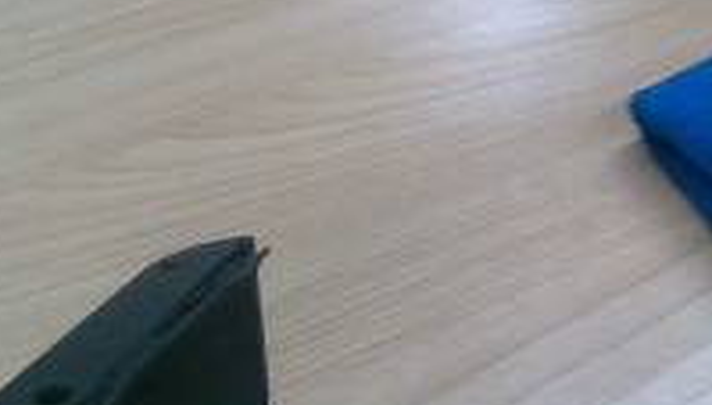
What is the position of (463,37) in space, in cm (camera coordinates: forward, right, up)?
(23.9, 3.4, 5.1)

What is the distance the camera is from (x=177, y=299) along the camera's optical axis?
0.270ft

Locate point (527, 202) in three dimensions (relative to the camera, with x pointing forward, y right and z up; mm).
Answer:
(196, 44, 0)

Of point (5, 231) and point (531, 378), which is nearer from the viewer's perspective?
point (531, 378)

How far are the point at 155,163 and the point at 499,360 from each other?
0.346 ft

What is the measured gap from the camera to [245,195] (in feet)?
0.678

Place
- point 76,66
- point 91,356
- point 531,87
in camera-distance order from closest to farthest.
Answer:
point 91,356 → point 531,87 → point 76,66

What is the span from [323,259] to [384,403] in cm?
4.1

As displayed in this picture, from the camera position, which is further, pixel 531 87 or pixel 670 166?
pixel 531 87

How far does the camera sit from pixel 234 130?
0.222 m

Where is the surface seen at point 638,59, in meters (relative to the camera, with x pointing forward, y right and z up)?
(0.227, 0.086, 0.044)

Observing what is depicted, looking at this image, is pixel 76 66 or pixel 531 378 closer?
pixel 531 378

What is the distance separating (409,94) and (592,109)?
52 mm

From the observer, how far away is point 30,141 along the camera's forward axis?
226 millimetres

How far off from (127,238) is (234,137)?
0.129 ft

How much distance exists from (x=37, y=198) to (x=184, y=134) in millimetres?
39

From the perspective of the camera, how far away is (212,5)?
258mm

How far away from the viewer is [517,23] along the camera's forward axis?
0.242 meters

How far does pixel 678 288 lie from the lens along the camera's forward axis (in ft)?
0.574

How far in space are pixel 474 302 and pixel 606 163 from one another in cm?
5.7

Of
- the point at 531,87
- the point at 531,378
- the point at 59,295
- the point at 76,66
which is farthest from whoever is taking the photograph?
the point at 76,66

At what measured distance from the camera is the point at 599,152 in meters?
0.205

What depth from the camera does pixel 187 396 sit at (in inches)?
3.15
